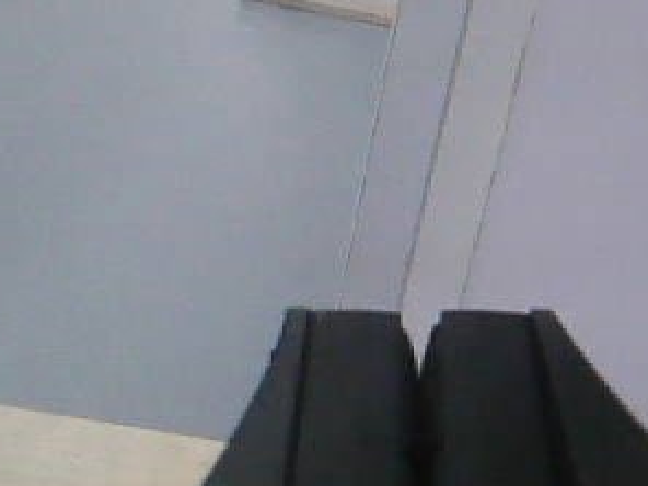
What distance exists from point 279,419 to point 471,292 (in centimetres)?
47.5

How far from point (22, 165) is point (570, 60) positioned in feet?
5.11

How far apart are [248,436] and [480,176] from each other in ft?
1.45

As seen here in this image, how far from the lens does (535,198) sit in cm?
53.5

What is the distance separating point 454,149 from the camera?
1.705ft

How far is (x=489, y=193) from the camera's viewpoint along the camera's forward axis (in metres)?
0.53

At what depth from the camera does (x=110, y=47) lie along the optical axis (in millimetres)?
2358

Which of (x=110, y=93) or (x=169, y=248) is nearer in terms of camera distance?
(x=169, y=248)

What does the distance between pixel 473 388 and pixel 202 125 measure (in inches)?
80.74

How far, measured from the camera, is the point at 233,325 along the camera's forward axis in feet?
5.37

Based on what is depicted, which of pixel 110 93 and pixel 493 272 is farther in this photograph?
pixel 110 93

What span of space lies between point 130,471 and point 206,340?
0.27m

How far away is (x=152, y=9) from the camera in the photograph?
2559 millimetres

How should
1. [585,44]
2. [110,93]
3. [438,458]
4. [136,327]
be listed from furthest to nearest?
1. [110,93]
2. [136,327]
3. [585,44]
4. [438,458]

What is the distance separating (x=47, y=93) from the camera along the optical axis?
2.14m

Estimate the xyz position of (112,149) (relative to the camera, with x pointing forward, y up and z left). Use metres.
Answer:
(2.006, 0.170, 0.378)

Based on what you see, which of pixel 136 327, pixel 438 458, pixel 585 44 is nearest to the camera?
pixel 438 458

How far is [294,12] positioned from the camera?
2672 millimetres

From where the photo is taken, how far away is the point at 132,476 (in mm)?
1368

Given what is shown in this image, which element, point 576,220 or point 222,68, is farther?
point 222,68

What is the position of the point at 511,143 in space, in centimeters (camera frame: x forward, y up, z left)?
(52.0, 4.8, -9.1)

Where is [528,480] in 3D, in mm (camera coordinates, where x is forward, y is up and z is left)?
(88, -19, -16)
